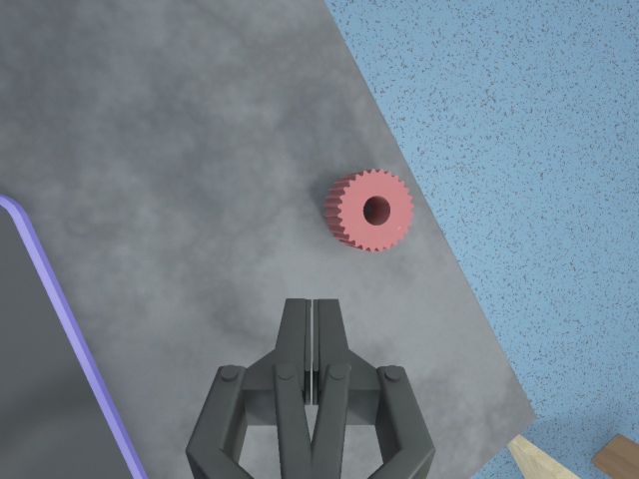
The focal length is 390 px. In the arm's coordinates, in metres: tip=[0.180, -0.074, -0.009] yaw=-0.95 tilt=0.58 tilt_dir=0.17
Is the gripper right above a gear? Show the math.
Gear: at (381, 215)
Where the gripper would land: (293, 297)
Error right in the picture ≈ 0.035 m
Error up in the picture ≈ 0.035 m
Picture right, in the arm's axes = (cos(yaw), sin(yaw)) = (cos(-0.95), sin(-0.95)) = (0.582, -0.813)
Picture up, in the arm's axes = (-sin(yaw), cos(yaw)) = (0.813, 0.582)
Move = error right * picture right + error up * picture up = 0.035 * (0.582, -0.813) + 0.035 * (0.813, 0.582) = (0.049, -0.008) m
New position = tip + move = (0.180, -0.074) + (0.049, -0.008) = (0.229, -0.082) m
Distance to move = sqrt(0.049^2 + (-0.008)^2) = 0.050 m
Lined up (within 0.02 m)? 0.050 >= 0.02, so no
